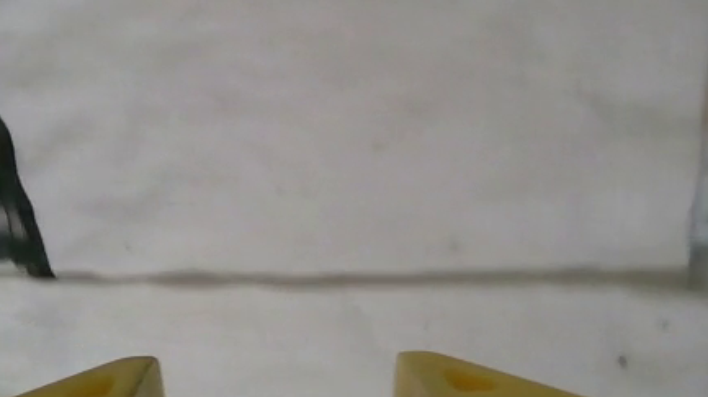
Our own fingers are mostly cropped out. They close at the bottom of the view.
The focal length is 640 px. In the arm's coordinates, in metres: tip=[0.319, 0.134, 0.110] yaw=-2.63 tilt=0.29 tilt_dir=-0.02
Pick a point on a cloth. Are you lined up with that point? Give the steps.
Cloth: at (358, 10)
Going straight down, the gripper lands at: (358, 167)
Offset right in the image ≈ -0.001 m
Offset up in the image ≈ 0.044 m
Image right, in the arm's axes = (cos(yaw), sin(yaw)) = (cos(-2.63), sin(-2.63)) = (-0.872, -0.490)
Image up, in the arm's axes = (-sin(yaw), cos(yaw)) = (0.490, -0.872)
Move = offset right * image right + offset up * image up = -0.001 * (-0.872, -0.490) + 0.044 * (0.490, -0.872) = (0.022, -0.038) m
Target = tip + move = (0.319, 0.134) + (0.022, -0.038) = (0.341, 0.096) m
Length of the move = sqrt(0.022^2 + (-0.038)^2) = 0.044 m
Lined up (within 0.02 m)? 0.044 >= 0.02, so no
